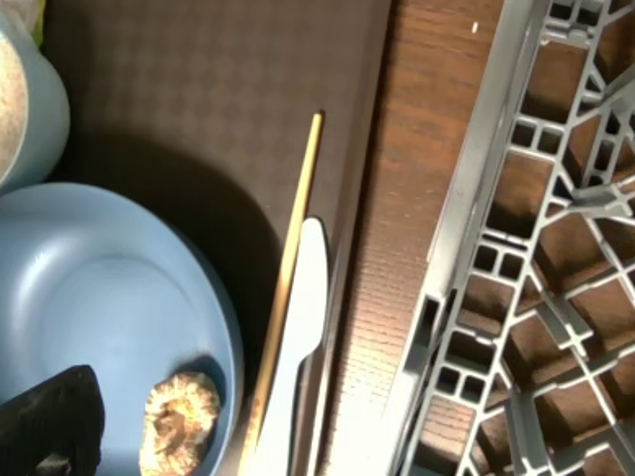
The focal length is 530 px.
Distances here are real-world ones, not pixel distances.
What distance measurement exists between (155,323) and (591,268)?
0.254 metres

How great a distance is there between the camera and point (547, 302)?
231 mm

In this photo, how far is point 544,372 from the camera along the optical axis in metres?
0.274

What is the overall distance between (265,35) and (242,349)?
7.23 inches

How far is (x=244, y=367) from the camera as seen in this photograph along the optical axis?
1.057ft

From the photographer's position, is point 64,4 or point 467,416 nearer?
point 467,416

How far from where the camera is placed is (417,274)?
29.3cm

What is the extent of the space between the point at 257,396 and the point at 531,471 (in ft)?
0.560

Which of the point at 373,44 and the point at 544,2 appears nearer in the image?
the point at 544,2

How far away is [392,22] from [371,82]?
3.8 cm

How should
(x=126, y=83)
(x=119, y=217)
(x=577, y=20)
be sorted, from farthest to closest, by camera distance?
(x=126, y=83) > (x=119, y=217) > (x=577, y=20)

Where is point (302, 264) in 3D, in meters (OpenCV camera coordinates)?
(-0.007, 0.015, 0.306)

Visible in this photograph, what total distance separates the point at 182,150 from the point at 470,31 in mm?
183

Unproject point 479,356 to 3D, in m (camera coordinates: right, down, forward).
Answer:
(0.087, 0.063, 0.278)

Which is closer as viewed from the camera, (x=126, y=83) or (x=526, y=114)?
(x=526, y=114)

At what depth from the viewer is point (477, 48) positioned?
0.278 meters

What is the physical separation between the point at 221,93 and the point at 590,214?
21.8cm

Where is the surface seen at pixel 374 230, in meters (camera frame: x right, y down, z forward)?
(0.033, -0.004, 0.299)

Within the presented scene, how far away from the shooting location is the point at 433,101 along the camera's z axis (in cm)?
28.6

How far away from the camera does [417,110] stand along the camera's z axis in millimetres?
289

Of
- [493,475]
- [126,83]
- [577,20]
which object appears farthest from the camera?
[126,83]

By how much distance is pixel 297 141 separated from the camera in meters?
0.307

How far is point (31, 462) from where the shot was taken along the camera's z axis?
0.074 meters
